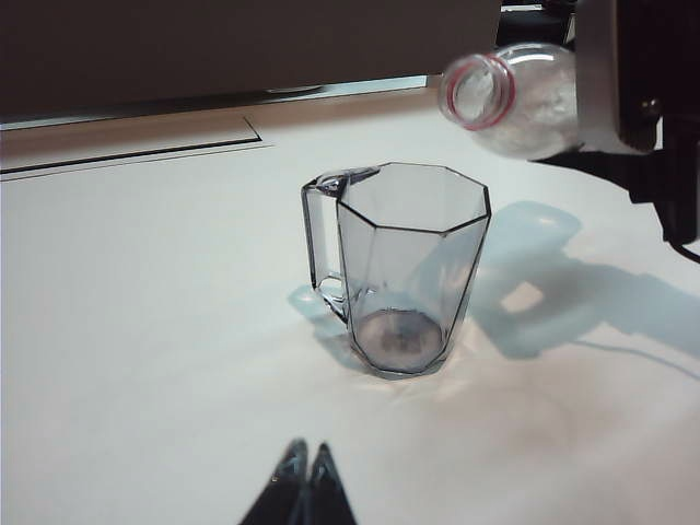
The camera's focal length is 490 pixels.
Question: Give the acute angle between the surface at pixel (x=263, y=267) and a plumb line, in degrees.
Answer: 90 deg

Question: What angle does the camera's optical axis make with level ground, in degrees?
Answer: 35 deg

